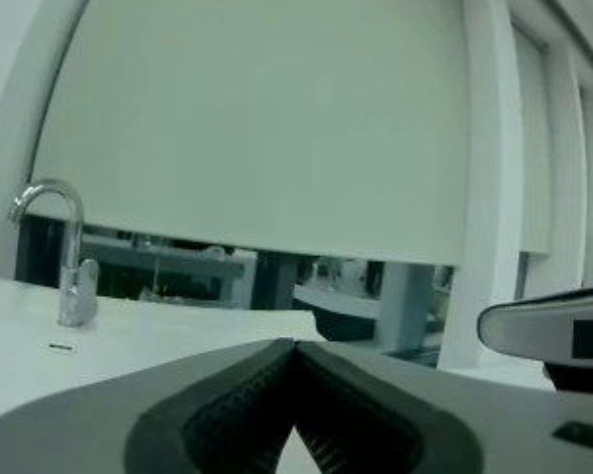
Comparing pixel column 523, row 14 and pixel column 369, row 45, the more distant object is pixel column 523, row 14.
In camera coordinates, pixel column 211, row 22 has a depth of 71.0 cm.
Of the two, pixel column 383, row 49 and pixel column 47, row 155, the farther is pixel column 383, row 49.
